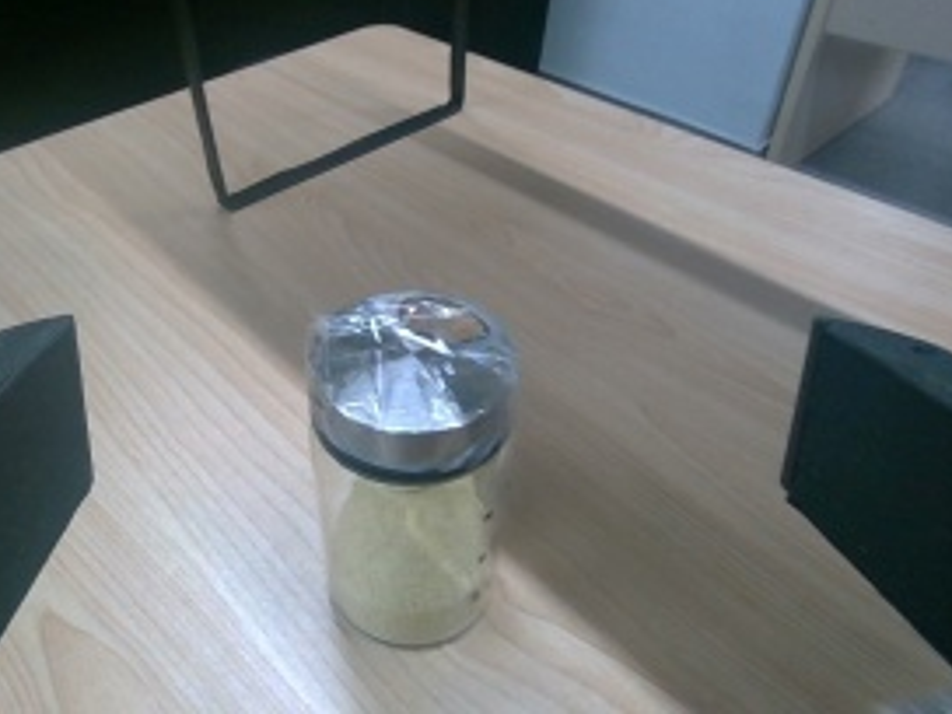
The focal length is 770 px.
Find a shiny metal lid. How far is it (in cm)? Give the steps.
Location: (411, 362)
Edges: (313, 386), (512, 386)
Size in the image = 512 - 313 = 199 px
True size: about 5.9 cm
Distance = focal length * true size / size in the image = 770 * 5.9 / 199 = 22.8 cm
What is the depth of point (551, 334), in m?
0.42
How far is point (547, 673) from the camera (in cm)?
27.3
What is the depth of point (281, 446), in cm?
36.9
